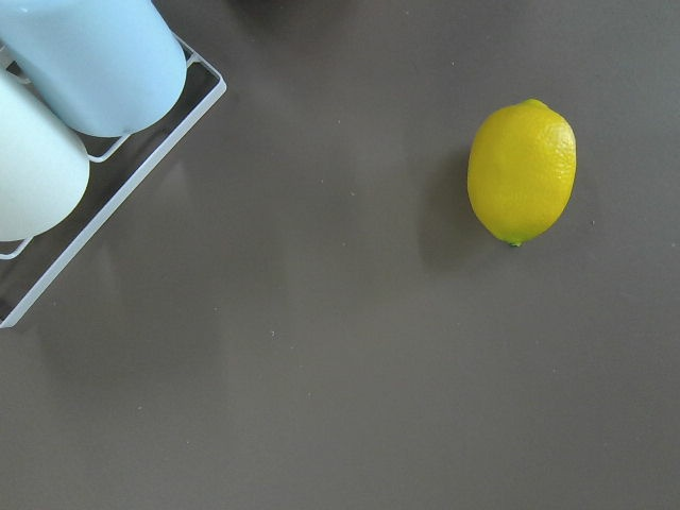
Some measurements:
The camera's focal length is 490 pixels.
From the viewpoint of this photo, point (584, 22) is 357 millimetres away.
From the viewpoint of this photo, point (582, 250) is 348 millimetres away.
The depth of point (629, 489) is 337 millimetres.
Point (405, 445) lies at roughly 336 millimetres from the camera.
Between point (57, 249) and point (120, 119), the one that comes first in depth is point (120, 119).
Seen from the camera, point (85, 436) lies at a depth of 332 millimetres.
